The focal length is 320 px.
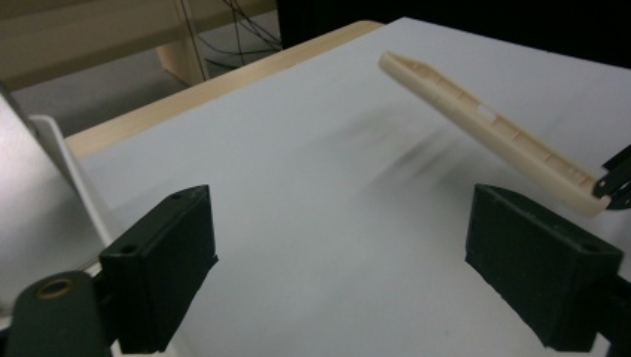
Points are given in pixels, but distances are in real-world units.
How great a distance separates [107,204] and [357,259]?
0.227 metres

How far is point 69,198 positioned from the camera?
0.225m

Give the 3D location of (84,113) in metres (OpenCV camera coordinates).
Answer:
(-1.256, -0.355, 1.739)

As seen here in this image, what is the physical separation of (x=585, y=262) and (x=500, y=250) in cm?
2.2

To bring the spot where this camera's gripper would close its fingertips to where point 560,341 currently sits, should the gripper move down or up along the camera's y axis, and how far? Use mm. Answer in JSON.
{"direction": "down", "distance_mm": 27}

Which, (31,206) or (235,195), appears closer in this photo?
(31,206)

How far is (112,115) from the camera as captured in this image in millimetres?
1705

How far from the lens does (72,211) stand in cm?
22.7

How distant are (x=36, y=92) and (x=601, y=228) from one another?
2.613 metres

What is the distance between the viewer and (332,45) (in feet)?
1.894

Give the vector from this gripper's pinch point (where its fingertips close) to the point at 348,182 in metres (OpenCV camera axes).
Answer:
(0.021, -0.005, 0.185)

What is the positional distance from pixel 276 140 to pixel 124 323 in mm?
290

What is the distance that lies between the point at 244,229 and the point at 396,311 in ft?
0.428

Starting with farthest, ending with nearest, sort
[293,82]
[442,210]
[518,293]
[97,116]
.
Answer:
[97,116] > [293,82] > [442,210] > [518,293]

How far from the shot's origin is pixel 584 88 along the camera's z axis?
1.277 ft

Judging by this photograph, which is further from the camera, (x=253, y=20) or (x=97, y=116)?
(x=253, y=20)

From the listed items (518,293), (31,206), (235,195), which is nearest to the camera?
(518,293)

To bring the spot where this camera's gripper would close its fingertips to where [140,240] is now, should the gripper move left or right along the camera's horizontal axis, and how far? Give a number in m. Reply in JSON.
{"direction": "left", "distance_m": 0.046}

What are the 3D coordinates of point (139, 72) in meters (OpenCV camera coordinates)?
(-1.140, -0.693, 2.076)

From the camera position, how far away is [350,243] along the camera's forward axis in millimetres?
249

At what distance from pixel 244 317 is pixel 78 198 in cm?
14.6

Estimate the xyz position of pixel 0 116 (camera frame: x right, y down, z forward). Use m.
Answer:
(-0.197, -0.039, 0.201)

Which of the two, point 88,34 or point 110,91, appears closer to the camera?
point 88,34

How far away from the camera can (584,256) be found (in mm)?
62

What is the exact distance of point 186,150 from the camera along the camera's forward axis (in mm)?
341

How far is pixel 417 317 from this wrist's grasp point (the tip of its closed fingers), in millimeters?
135

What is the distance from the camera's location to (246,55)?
6.836ft
